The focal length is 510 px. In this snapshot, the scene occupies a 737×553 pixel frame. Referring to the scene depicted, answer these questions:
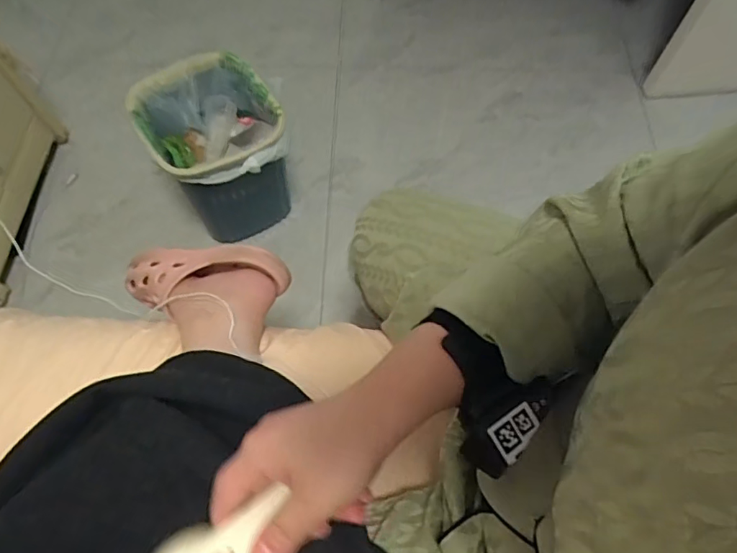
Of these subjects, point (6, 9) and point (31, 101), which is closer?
point (31, 101)

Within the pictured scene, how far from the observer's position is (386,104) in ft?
4.448

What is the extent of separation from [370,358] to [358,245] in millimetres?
142

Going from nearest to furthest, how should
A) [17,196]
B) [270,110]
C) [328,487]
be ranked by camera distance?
[328,487]
[270,110]
[17,196]

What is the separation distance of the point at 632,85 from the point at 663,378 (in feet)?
4.564

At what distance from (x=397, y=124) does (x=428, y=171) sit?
227 mm

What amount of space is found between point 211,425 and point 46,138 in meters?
1.105

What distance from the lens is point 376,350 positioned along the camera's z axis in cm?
58.6

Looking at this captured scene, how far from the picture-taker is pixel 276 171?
3.169ft

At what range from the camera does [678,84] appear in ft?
4.478

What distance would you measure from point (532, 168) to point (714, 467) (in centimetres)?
129.4

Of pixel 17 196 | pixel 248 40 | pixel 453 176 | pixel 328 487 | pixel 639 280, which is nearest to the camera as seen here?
pixel 328 487

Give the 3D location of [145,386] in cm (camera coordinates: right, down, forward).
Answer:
(-19.4, 9.6, 44.1)

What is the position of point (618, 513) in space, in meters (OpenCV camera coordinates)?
(0.115, 0.109, 0.233)

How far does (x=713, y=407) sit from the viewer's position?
202mm

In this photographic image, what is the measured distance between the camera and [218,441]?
390 mm

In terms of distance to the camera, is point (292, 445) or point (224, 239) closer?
point (292, 445)

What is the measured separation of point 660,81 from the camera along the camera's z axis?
135.5 centimetres

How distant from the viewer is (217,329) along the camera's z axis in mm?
558

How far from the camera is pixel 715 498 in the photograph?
7.74 inches

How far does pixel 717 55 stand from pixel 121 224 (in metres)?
1.538

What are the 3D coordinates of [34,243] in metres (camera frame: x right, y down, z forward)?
(-0.763, -0.075, 1.156)

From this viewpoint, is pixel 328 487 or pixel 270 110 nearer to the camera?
pixel 328 487
